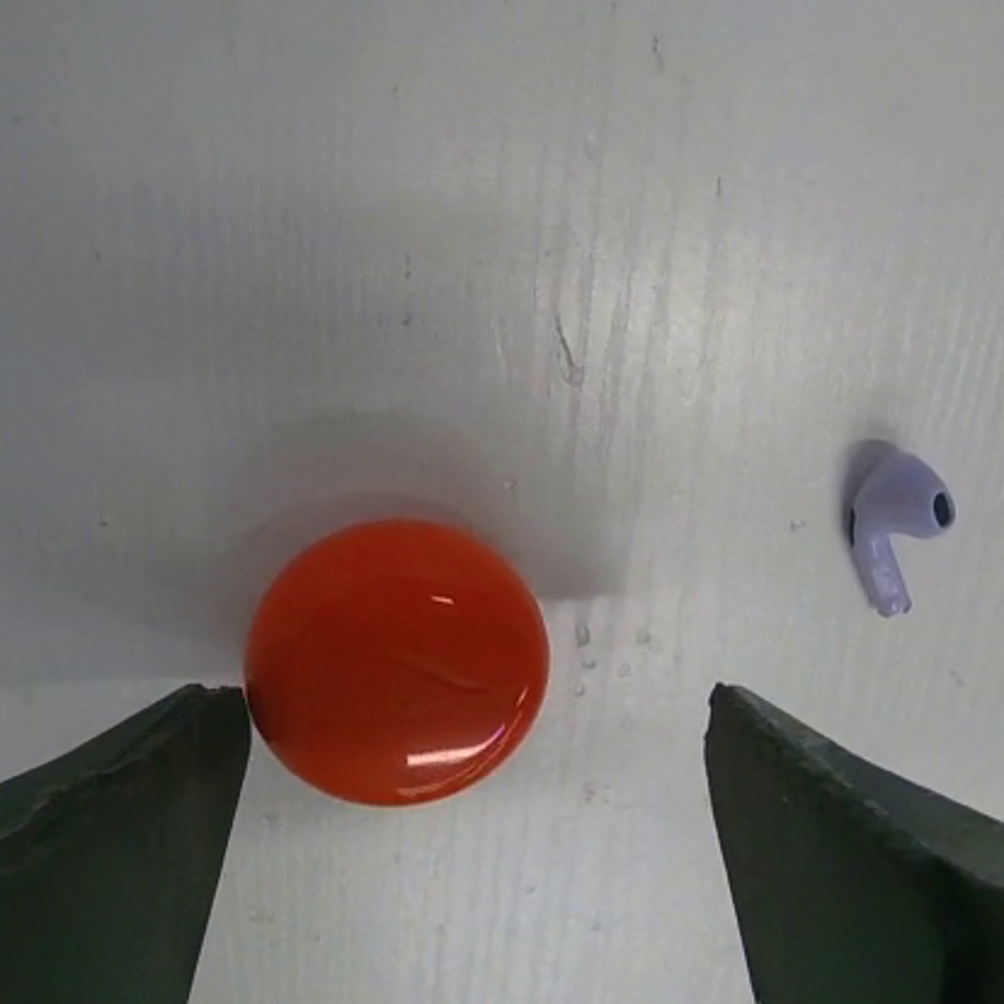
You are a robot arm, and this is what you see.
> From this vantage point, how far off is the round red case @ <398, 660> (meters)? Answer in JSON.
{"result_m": 0.145}
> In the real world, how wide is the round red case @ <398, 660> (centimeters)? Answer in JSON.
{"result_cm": 4.8}
